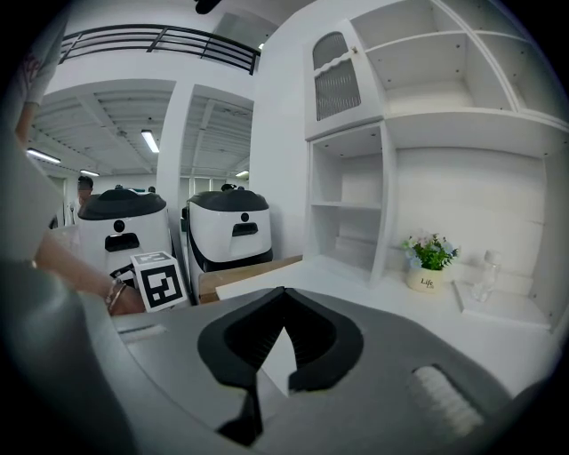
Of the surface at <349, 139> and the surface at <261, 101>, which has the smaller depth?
The surface at <349, 139>
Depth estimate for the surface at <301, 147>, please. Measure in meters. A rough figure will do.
0.82m
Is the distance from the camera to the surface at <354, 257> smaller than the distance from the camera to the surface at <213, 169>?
Yes
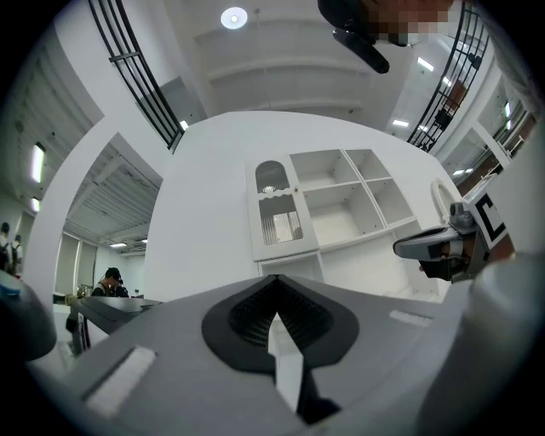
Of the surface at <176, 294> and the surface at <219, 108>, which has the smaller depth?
The surface at <176, 294>
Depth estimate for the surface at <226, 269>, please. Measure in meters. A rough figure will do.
0.76m
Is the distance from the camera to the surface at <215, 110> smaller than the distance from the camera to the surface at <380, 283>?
No
